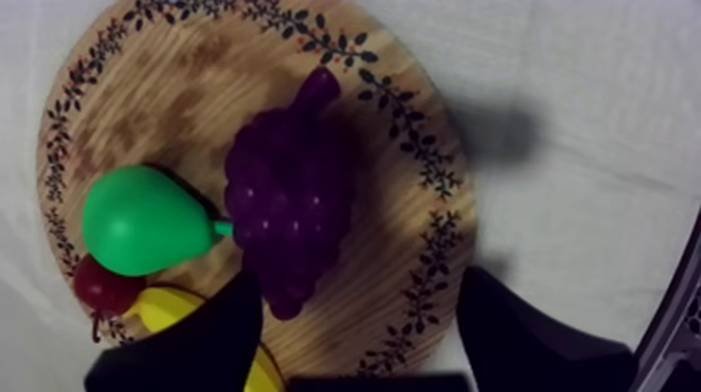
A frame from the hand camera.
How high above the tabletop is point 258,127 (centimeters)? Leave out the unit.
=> 4
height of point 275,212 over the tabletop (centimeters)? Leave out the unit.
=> 5
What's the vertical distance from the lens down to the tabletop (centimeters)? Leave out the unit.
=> 23
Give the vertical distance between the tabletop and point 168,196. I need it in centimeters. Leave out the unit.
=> 4
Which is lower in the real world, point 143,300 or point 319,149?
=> point 143,300
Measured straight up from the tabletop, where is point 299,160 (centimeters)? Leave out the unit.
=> 5
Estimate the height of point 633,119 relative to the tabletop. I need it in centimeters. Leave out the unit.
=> 0
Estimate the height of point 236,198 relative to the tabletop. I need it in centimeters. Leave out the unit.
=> 5
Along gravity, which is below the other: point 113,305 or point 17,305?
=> point 17,305
